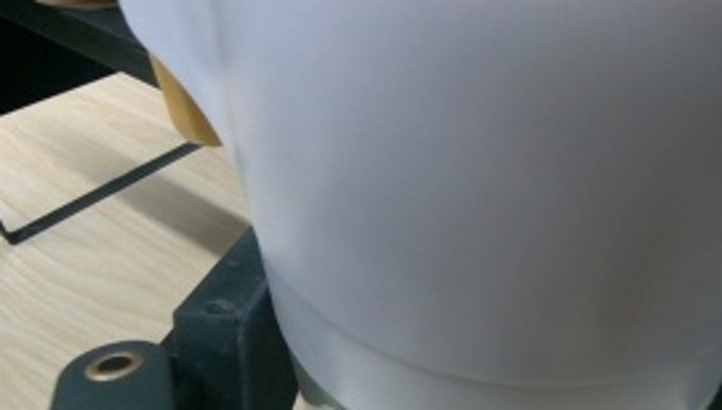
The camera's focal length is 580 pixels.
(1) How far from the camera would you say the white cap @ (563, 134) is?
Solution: 0.039 m.
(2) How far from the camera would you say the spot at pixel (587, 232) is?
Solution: 0.044 m.
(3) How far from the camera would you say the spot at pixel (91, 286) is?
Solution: 0.390 m.
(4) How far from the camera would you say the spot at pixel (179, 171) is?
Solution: 0.489 m.
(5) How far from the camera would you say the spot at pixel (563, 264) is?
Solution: 0.047 m.
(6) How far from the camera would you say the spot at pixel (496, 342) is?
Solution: 0.054 m.
